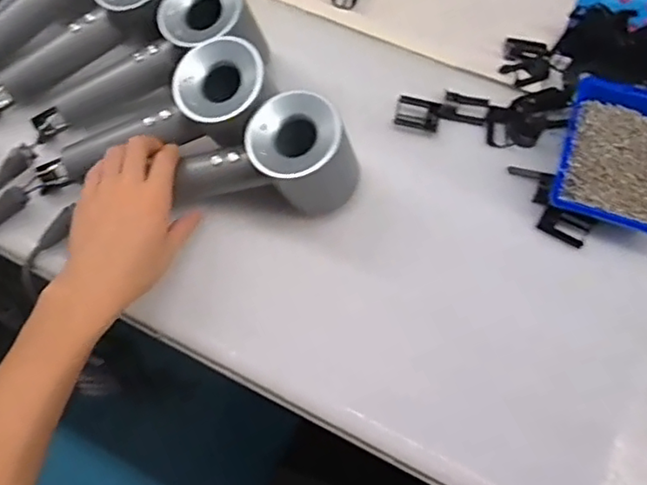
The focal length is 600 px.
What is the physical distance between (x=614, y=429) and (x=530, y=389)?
71 mm

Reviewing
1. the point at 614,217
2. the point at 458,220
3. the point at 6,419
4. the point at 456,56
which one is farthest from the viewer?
the point at 456,56

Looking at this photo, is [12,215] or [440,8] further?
[440,8]

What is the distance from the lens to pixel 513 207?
568 millimetres

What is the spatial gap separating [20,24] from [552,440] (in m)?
0.632

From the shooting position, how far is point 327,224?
0.559m

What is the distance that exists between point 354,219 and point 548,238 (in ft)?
0.579

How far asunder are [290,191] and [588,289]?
0.278 metres

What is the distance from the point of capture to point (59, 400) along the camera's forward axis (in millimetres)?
406

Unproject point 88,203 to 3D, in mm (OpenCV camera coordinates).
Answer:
(-186, -31, 467)

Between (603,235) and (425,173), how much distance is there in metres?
0.168

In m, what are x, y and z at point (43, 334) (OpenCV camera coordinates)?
(-0.194, 0.063, 0.408)

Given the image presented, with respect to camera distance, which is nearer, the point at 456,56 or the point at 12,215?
the point at 12,215

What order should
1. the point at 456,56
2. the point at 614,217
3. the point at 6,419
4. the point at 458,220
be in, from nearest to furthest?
the point at 6,419 → the point at 614,217 → the point at 458,220 → the point at 456,56

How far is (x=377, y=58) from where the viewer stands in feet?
2.021

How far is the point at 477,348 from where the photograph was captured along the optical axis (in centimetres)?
53.9

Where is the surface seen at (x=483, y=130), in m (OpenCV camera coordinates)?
(0.156, -0.110, 0.596)

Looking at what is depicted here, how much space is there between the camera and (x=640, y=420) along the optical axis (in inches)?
19.82

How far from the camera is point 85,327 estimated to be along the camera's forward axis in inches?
16.72

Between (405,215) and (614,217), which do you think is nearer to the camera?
(614,217)

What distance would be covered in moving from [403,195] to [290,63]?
178mm

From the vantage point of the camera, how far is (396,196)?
576 mm

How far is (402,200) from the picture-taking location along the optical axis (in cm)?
57.6
